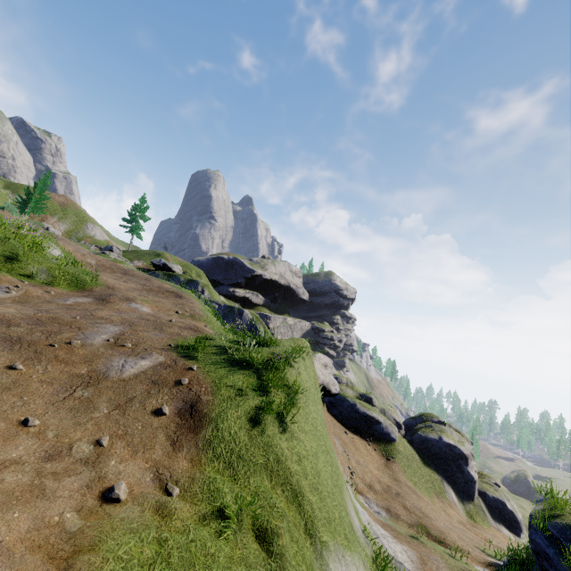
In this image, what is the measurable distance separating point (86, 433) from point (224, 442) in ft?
9.15

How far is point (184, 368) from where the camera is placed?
8.54 m

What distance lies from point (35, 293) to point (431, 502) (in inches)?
1080

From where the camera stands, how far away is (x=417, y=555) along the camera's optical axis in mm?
11016

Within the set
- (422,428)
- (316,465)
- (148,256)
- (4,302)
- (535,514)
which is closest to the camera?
(316,465)

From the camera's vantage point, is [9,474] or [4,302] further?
[4,302]

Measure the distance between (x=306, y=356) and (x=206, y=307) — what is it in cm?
1088

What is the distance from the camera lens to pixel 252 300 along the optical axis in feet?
194

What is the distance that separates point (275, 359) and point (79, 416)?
18.7 ft

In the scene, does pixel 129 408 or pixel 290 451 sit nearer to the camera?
pixel 129 408

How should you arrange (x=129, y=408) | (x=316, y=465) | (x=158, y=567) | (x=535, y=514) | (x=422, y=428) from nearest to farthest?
(x=158, y=567) < (x=129, y=408) < (x=316, y=465) < (x=535, y=514) < (x=422, y=428)

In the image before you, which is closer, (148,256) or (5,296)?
(5,296)

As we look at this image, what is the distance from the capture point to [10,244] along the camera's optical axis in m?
15.8

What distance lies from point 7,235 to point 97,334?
43.0 ft

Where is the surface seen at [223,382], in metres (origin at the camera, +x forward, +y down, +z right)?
(8.22, 2.79, -1.79)

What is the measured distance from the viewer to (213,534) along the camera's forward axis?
4.85m

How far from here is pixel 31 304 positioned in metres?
11.3

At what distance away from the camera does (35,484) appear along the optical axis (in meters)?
4.18

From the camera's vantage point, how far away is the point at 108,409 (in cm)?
629

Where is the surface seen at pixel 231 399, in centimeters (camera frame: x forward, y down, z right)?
(773, 308, -146)

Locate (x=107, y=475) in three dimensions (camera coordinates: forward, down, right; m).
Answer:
(4.90, 3.26, -3.06)

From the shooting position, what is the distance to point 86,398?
20.7 ft

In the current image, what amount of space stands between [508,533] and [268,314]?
42457mm
